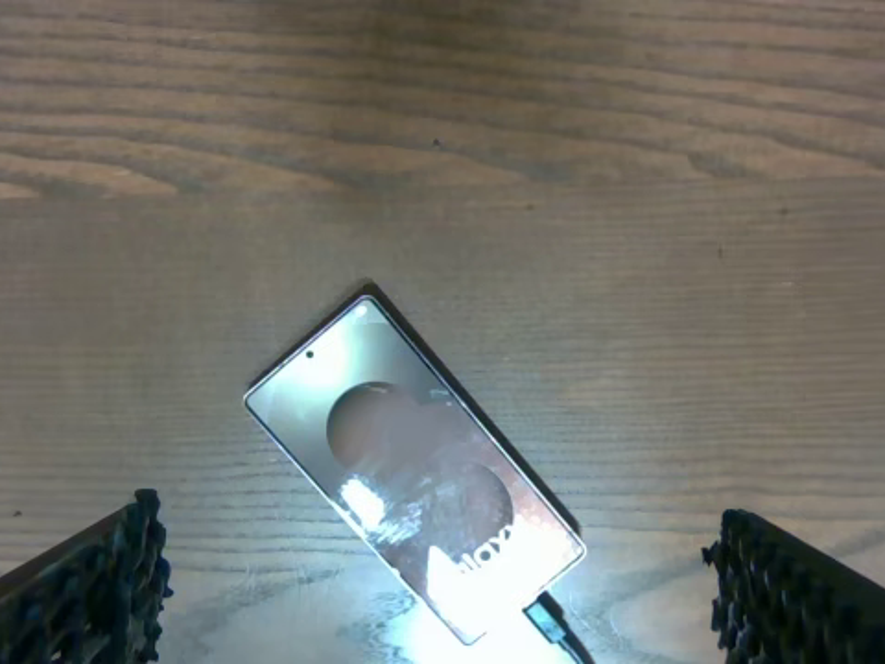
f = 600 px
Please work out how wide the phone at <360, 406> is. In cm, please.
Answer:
Best guess: 8.0 centimetres.
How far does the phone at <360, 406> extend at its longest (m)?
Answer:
0.163 metres, roughly.
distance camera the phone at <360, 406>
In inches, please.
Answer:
Estimated at 10.7 inches.
